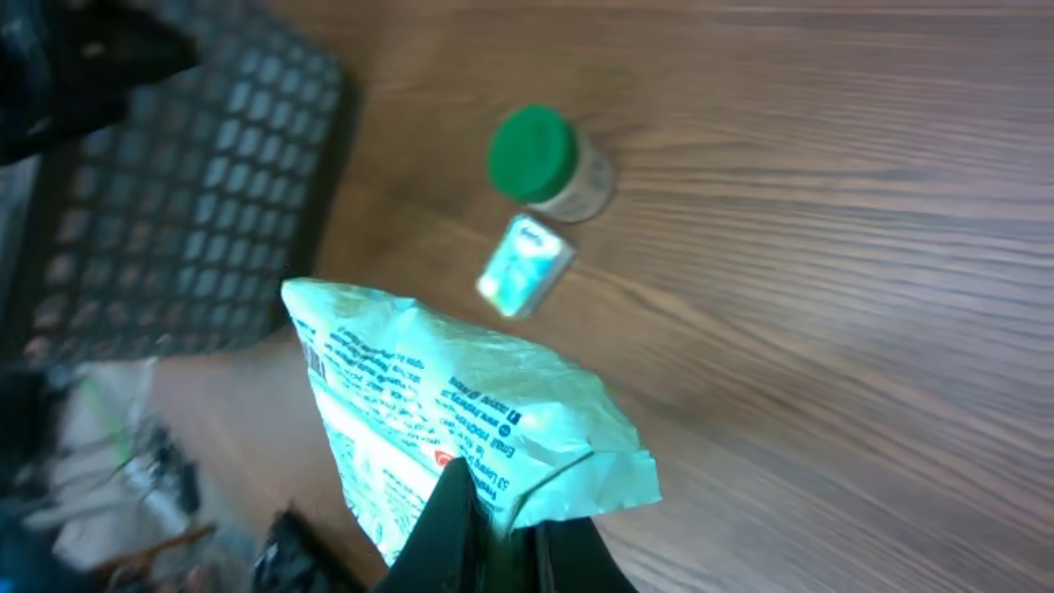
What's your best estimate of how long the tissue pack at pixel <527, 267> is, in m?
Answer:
0.08 metres.
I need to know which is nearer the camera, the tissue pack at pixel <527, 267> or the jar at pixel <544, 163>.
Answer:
The jar.
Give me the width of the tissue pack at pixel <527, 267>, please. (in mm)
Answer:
55 millimetres.
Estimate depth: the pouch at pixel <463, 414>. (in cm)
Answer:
9 centimetres.
